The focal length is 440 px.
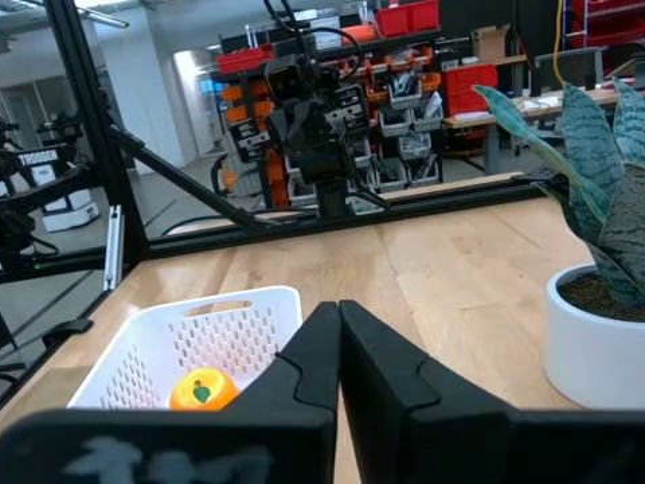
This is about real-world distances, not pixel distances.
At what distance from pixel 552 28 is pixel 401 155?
2151 mm

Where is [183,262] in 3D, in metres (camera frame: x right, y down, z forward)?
(-0.226, 0.034, 0.688)

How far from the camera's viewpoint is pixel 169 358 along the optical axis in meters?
0.357

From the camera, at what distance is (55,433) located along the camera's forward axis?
1.31 inches

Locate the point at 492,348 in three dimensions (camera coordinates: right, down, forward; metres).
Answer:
(0.143, 0.091, 0.376)

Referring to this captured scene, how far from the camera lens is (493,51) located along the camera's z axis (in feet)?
11.041

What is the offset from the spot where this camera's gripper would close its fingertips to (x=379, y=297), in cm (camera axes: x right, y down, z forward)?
(6.0, 4.3, 38.1)

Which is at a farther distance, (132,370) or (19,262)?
(19,262)

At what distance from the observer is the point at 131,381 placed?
320mm

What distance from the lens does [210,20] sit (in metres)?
4.545

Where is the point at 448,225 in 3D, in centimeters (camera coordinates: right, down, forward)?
(18.8, -2.5, 67.0)

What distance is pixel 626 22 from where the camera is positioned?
11.756ft

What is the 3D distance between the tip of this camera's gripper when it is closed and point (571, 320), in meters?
0.249

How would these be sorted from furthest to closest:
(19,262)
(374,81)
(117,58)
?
(117,58) → (374,81) → (19,262)

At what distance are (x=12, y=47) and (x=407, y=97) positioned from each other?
163.38 inches

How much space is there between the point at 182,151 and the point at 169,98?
0.584 meters

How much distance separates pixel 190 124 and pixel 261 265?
469.0 cm

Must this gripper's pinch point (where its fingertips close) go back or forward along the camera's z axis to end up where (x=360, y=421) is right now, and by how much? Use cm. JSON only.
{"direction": "back", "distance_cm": 2.9}

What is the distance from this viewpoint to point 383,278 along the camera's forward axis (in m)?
0.532

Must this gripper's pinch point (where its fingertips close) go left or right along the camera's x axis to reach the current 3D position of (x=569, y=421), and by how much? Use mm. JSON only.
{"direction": "right", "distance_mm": 16}

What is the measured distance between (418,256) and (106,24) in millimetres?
5154

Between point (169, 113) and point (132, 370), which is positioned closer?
point (132, 370)

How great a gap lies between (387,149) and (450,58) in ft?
2.002

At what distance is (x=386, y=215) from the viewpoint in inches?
28.56

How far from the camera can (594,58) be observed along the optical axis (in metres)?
2.774

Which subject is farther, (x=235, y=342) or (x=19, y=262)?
(x=19, y=262)

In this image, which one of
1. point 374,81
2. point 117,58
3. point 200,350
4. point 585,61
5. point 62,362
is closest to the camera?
point 200,350
